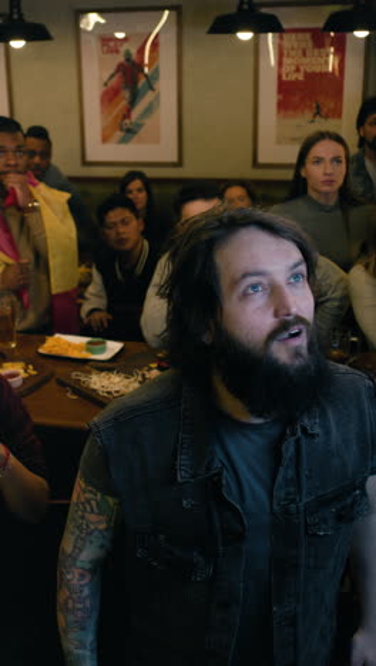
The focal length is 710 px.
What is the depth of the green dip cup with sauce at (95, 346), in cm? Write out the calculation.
Edges: (85, 346), (106, 346)
Real span ~ 7.9 cm
Apparent span = 106 - 85 = 21 px
Depth = focal length * real span / apparent span = 710 * 7.9 / 21 = 267.1 cm
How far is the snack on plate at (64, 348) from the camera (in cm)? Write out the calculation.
Edges: (38, 348), (90, 356)
Real span ~ 19.8 cm
Apparent span = sqrt((90 - 38)**2 + (356 - 348)**2) = 53 px
Depth = focal length * real span / apparent span = 710 * 19.8 / 53 = 265.2 cm
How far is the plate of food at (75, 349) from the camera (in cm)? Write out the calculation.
Edges: (42, 344), (119, 352)
Real span ~ 29.3 cm
Apparent span = sqrt((119 - 42)**2 + (352 - 344)**2) = 77 px
Depth = focal length * real span / apparent span = 710 * 29.3 / 77 = 270.2 cm
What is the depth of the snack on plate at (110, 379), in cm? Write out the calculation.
Edges: (71, 379), (160, 373)
Real span ~ 29.9 cm
Apparent span = sqrt((160 - 71)**2 + (379 - 373)**2) = 89 px
Depth = focal length * real span / apparent span = 710 * 29.9 / 89 = 238.5 cm
